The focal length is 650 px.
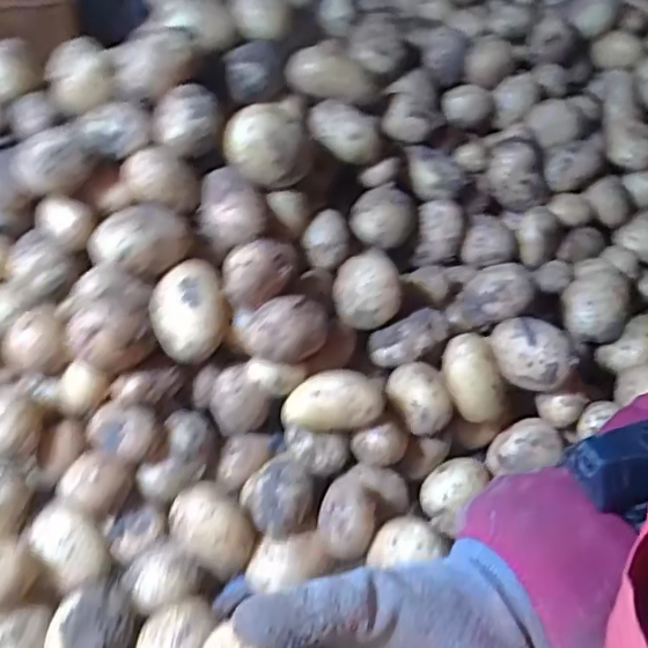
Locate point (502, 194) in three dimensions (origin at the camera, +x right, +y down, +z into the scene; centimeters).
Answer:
(16.8, -12.1, 61.6)

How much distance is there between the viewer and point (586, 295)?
1.766ft

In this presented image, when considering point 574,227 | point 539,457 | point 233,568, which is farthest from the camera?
point 574,227

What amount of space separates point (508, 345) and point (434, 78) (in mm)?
306

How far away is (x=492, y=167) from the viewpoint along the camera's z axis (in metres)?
0.616

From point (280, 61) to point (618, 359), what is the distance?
37.9 cm

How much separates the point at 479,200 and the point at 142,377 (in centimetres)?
34.5

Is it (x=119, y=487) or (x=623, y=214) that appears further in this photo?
(x=623, y=214)

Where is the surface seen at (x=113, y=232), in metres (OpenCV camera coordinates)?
(-0.143, -0.063, 0.446)

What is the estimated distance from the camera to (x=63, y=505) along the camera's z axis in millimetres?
437

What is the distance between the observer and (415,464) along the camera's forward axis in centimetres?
49.2

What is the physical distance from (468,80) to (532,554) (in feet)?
1.635

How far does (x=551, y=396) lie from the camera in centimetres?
48.1

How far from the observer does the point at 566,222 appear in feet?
2.034

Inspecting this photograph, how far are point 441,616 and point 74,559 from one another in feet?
0.848

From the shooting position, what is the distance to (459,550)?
0.324m

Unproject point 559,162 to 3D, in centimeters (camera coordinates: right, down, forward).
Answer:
(22.5, -15.4, 62.6)

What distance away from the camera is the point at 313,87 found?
0.544 meters

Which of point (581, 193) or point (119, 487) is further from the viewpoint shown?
point (581, 193)

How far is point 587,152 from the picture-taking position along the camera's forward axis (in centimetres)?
63.5

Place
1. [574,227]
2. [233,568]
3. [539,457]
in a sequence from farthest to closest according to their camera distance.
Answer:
1. [574,227]
2. [539,457]
3. [233,568]

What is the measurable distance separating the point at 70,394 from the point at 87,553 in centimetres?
10.9

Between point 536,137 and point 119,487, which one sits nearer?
point 119,487
